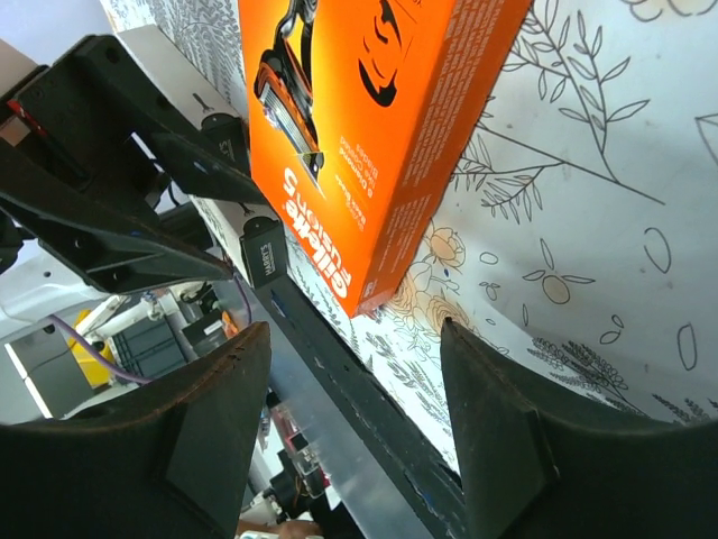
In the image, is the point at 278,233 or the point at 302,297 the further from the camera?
the point at 302,297

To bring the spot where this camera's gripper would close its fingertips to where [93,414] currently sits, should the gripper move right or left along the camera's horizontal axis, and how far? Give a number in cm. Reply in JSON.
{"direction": "left", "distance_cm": 4.2}

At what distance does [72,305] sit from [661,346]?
532 millimetres

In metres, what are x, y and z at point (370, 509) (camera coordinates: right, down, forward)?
(0.015, 0.301, 0.562)

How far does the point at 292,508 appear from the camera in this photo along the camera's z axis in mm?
1045

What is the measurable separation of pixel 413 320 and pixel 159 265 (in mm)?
142

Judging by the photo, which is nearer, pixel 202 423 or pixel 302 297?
pixel 202 423

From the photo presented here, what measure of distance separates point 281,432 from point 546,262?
2.956ft

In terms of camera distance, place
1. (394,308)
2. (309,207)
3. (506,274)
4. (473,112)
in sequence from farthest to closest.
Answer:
(394,308), (309,207), (506,274), (473,112)

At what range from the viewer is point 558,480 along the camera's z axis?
61 millimetres

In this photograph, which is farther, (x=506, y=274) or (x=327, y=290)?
(x=327, y=290)

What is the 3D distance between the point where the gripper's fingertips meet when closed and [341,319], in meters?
0.158

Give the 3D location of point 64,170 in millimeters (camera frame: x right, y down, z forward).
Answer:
(-157, -56, 233)

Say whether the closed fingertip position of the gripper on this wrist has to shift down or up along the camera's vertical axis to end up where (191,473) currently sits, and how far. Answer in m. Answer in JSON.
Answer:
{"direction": "down", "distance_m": 0.017}

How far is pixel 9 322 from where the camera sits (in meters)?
0.446

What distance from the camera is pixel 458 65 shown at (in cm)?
9.9

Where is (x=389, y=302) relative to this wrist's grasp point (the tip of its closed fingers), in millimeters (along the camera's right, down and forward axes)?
(17, -5, 78)

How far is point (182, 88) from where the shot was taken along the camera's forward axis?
308 mm

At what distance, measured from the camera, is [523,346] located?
15.2 cm

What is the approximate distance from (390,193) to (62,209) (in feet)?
0.548

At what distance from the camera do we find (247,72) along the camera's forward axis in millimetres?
185

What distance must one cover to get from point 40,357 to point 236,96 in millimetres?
976

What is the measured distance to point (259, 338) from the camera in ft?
0.428

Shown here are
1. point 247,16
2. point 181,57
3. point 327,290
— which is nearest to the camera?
point 247,16

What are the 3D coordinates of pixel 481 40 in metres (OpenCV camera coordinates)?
(0.027, -0.052, 0.097)

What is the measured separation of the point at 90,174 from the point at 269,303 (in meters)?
0.278

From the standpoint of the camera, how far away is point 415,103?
10.6cm
